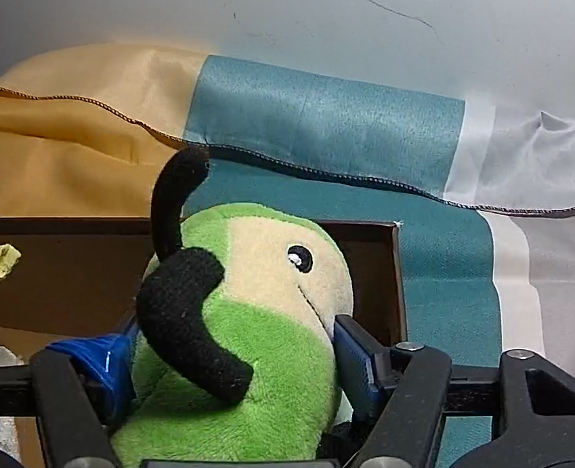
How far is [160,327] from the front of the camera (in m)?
0.088

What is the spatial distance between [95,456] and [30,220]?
23.6 centimetres

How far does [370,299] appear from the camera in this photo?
261mm

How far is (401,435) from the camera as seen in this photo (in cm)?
6.8

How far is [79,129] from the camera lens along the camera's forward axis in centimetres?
42.1

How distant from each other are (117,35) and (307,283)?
0.424 metres

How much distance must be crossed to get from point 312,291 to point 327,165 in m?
0.297

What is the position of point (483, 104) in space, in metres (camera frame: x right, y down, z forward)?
(0.175, -0.111, 0.412)

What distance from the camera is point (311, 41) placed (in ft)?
1.394

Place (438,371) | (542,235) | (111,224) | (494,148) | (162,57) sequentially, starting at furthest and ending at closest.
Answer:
(162,57), (494,148), (542,235), (111,224), (438,371)

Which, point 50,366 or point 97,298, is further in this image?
point 97,298

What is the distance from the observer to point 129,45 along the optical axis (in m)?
0.456

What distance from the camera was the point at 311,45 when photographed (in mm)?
426

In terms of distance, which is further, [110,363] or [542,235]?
[542,235]

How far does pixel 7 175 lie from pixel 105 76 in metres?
0.131

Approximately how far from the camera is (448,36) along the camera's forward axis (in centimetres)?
39.3

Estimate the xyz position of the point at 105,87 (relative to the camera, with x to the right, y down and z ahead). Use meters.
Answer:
(-0.166, -0.134, 0.429)

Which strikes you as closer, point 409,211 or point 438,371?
point 438,371

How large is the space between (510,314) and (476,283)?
0.112 ft

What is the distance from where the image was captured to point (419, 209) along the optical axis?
0.379 m

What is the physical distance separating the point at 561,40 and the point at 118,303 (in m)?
0.406

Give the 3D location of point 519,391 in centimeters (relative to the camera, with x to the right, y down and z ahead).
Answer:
(4.0, 2.7, 7.7)

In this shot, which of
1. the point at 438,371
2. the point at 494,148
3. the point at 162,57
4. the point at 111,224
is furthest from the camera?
the point at 162,57
